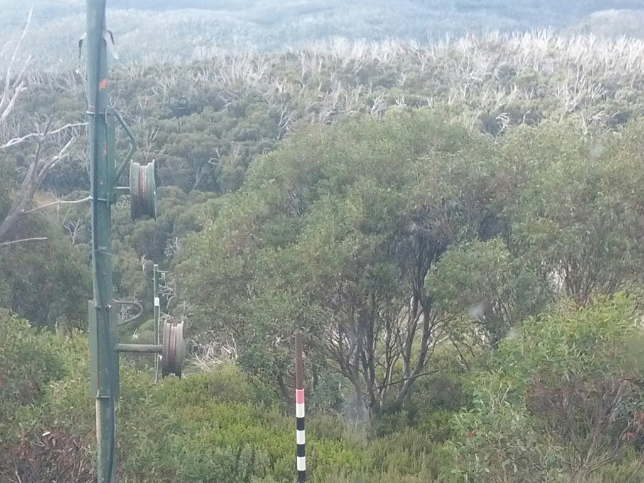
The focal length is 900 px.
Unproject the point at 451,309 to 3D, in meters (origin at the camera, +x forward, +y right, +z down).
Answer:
(14.67, 2.09, 1.12)

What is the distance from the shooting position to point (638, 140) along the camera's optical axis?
1700 centimetres

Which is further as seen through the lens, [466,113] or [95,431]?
[466,113]

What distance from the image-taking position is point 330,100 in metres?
42.3

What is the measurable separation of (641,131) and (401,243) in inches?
210

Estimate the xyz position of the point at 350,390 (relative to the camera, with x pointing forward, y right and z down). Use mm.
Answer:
(16245, 511, 2719)

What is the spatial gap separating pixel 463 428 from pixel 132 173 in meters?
5.41

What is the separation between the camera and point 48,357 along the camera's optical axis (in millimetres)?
8717

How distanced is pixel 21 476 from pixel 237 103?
120 ft

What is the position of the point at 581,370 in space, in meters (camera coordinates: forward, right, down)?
(9.70, 2.78, 1.39)

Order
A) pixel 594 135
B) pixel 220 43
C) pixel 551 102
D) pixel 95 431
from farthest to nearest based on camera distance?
pixel 220 43
pixel 551 102
pixel 594 135
pixel 95 431

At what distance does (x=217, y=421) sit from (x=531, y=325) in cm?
535

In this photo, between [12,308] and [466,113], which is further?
[466,113]

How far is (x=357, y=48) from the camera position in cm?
5925

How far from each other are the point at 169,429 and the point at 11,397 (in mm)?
2655

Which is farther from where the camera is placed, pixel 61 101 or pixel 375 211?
pixel 61 101

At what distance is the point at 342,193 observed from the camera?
15502 millimetres

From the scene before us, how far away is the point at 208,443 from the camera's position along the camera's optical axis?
1199 centimetres

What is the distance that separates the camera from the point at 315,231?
1410 cm

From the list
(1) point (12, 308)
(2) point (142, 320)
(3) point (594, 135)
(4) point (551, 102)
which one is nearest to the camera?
(1) point (12, 308)

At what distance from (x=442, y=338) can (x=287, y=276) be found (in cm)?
368

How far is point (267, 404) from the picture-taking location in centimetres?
1521

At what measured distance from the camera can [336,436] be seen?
13.3m
